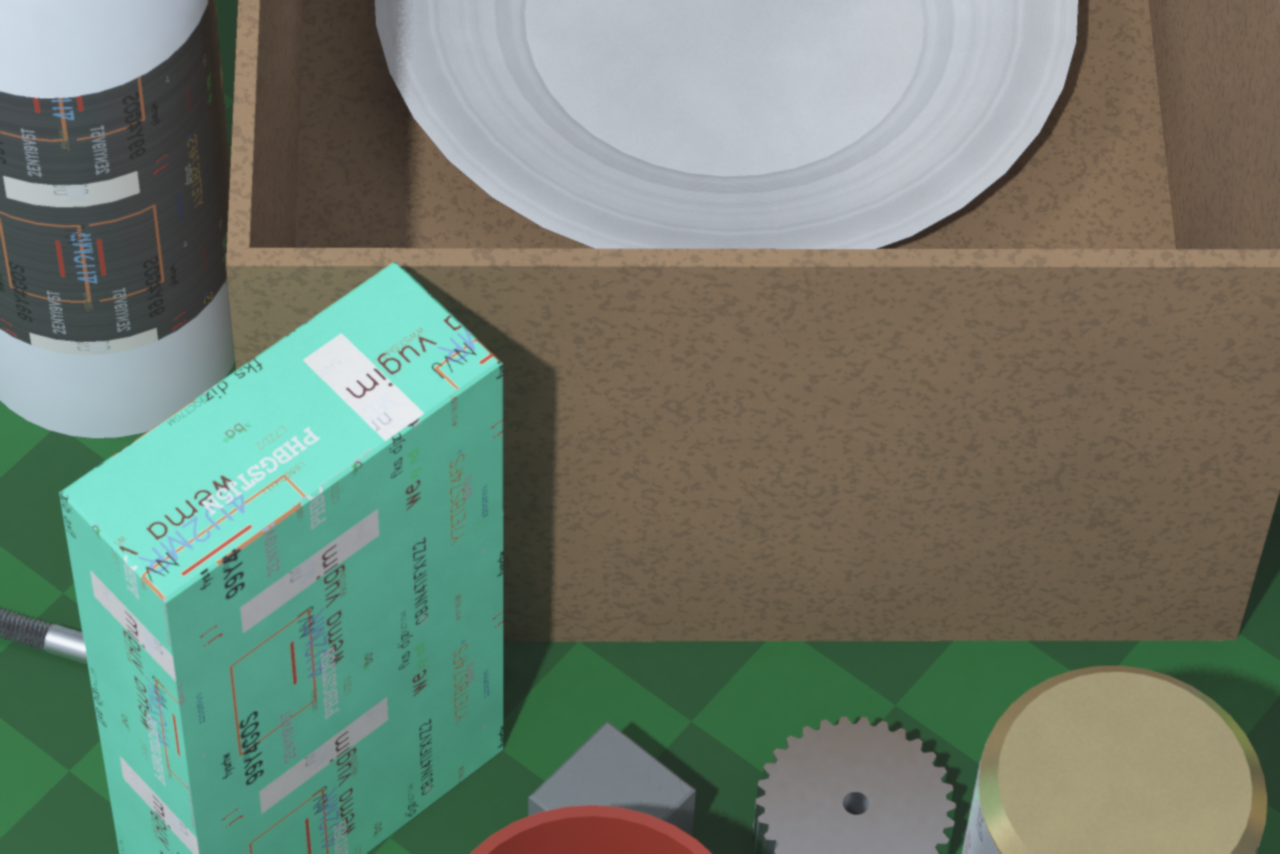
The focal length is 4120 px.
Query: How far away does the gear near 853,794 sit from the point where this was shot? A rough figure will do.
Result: ~105 cm
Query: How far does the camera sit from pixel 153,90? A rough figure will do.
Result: ~101 cm
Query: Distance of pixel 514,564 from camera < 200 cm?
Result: Yes
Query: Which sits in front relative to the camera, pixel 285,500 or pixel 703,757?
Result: Pixel 285,500
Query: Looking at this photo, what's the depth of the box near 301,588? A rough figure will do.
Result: ~93 cm
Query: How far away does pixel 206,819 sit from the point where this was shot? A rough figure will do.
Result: ~98 cm
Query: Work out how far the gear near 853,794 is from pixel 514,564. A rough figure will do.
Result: ~11 cm
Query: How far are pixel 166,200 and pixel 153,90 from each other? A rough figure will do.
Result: ~5 cm
